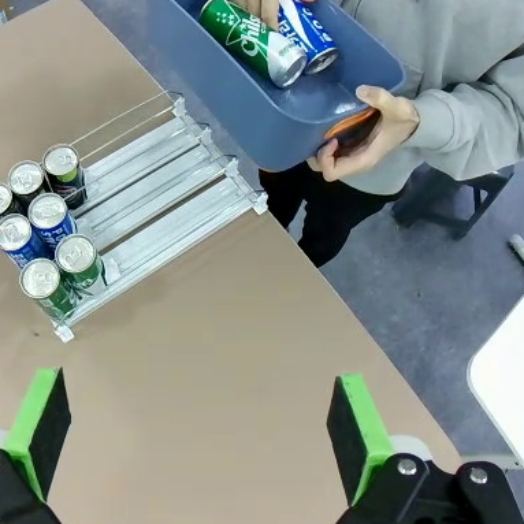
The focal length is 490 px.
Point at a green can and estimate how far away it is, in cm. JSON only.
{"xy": [263, 48], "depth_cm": 52.2}
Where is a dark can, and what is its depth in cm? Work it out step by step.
Location: (64, 173)
Edges: (50, 182), (82, 170)
Size in the image = √((82 - 50)² + (182 - 170)²) = 34 px
True size ≈ 5.0 cm
Depth = focal length · true size / size in the image = 490 · 5.0 / 34 = 72.1 cm
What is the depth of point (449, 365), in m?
1.594
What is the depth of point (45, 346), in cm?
70.0
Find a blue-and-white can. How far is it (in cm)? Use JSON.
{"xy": [298, 25], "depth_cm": 53.0}
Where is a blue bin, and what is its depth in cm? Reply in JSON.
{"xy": [281, 125], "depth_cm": 46.5}
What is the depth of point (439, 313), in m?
1.661
